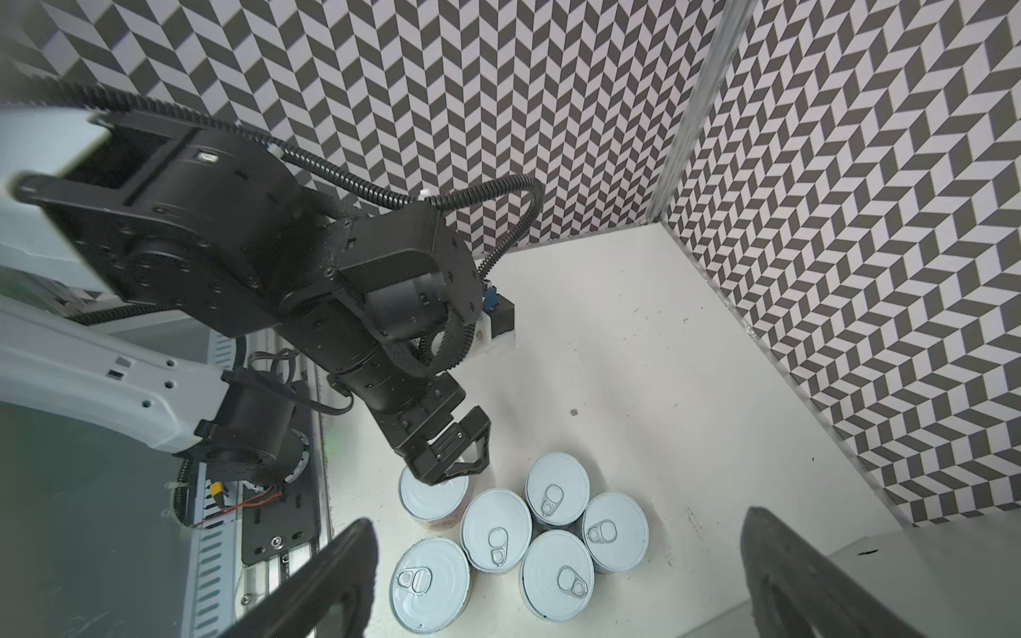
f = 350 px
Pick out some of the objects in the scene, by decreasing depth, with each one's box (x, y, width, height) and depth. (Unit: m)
1. silver tin can: [524, 452, 66, 78], 0.400 m
2. silver tin can: [581, 492, 68, 82], 0.385 m
3. silver tin can: [461, 489, 71, 85], 0.372 m
4. silver tin can: [519, 530, 76, 92], 0.353 m
5. silver tin can: [390, 538, 81, 96], 0.336 m

